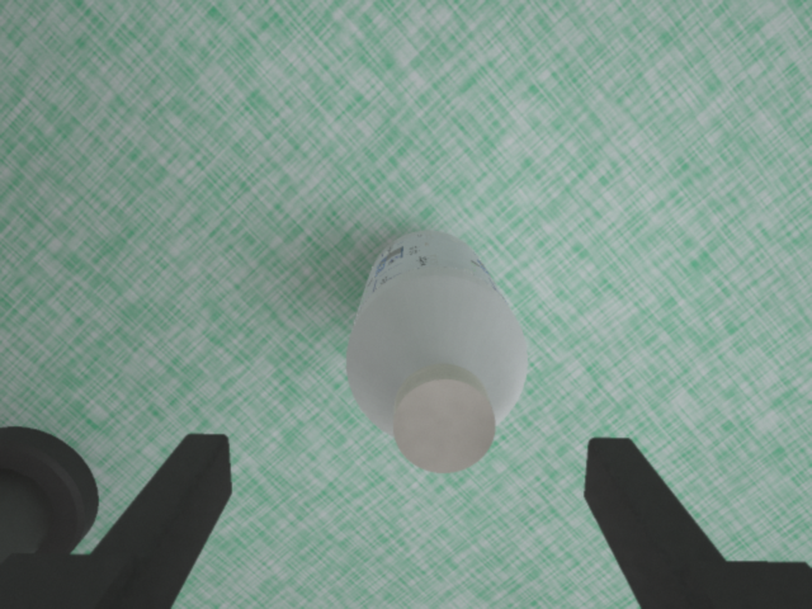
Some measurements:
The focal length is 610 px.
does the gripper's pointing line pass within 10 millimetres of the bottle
no
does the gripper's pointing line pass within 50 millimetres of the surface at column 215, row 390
no
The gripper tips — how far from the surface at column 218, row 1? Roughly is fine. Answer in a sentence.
Measured at the fingertips, my distance to the surface at column 218, row 1 is 258 millimetres.
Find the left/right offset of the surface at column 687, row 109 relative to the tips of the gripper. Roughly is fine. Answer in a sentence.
The lateral move that lines the hand up with the surface at column 687, row 109 is 146 millimetres to the right.
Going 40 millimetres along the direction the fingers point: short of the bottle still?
no
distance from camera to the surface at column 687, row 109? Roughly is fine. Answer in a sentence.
The range from the camera to the surface at column 687, row 109 is 321 millimetres.
